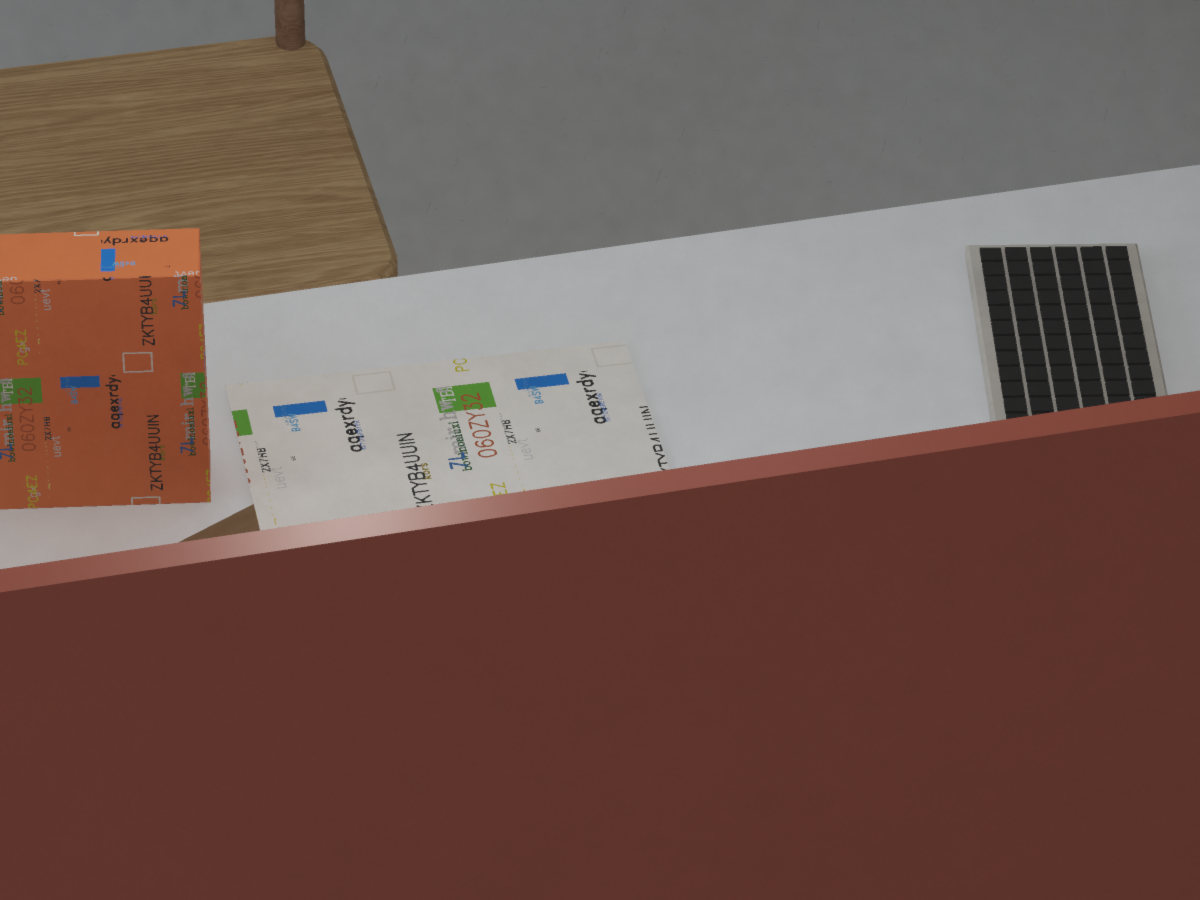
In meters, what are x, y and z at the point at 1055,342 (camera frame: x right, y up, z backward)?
(0.334, 0.079, -3.731)

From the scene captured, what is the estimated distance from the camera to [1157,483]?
9.572 ft

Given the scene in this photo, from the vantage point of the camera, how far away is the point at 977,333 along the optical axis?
148.04 inches

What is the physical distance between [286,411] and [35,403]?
0.22 metres

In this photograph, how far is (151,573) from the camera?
277.3 cm

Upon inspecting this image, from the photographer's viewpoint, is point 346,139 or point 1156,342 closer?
point 1156,342

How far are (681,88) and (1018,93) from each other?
1.214 ft

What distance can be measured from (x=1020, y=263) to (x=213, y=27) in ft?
6.69

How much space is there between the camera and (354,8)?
571.3 cm

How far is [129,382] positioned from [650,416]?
0.39 metres

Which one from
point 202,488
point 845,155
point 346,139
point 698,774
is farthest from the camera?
point 845,155

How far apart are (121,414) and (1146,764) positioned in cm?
85.4

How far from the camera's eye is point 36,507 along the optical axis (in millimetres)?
3590

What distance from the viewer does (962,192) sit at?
5.43 meters

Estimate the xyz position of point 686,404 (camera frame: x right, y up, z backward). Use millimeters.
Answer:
(63, 33, -3696)

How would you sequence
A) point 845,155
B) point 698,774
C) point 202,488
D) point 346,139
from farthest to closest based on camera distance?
point 845,155
point 346,139
point 202,488
point 698,774

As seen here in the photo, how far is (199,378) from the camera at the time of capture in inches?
139.04

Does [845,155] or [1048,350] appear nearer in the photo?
[1048,350]

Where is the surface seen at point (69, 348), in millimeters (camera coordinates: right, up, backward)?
(-366, 70, -3509)

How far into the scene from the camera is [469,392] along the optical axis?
3.70m

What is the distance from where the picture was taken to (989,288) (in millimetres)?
3785

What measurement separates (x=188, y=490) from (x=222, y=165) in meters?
1.09
